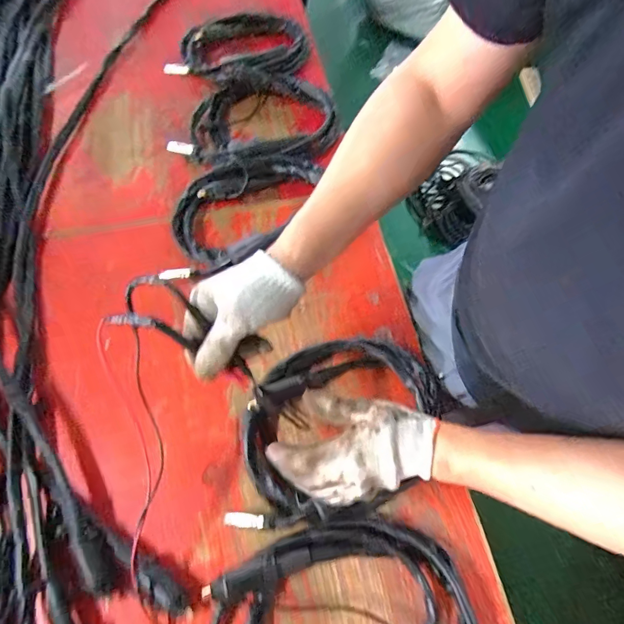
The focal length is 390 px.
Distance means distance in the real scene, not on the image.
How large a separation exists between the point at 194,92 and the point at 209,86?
36 mm

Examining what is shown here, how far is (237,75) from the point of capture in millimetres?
837

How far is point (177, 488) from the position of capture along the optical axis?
546 millimetres

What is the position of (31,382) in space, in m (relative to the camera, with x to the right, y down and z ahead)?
(-0.420, 0.106, 0.585)

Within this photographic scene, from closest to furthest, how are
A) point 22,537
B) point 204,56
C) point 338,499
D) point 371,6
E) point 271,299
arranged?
point 271,299 → point 338,499 → point 22,537 → point 204,56 → point 371,6

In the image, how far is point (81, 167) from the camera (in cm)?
75.7

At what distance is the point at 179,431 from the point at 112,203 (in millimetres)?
456

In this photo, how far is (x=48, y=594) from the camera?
484 mm

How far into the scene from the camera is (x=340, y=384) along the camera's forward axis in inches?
24.18

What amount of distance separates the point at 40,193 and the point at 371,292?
0.65 meters

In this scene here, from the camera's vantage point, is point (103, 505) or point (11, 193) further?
point (11, 193)

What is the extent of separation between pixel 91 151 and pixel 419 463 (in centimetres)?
81.0

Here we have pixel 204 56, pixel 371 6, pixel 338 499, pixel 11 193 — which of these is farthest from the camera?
pixel 371 6

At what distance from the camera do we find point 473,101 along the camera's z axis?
370 mm

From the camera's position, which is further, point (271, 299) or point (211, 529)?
point (211, 529)

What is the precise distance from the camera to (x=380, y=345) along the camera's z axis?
0.60 m

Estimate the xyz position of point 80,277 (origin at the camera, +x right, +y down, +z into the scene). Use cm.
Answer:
(-39.7, -5.9, 67.2)

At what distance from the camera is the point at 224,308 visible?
370 millimetres

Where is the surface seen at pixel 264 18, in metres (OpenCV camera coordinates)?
(-0.113, -0.705, 0.939)

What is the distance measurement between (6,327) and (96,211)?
0.25 m

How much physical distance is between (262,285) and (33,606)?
490mm

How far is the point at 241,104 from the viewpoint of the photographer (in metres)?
0.84

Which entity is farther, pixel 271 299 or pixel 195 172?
pixel 195 172
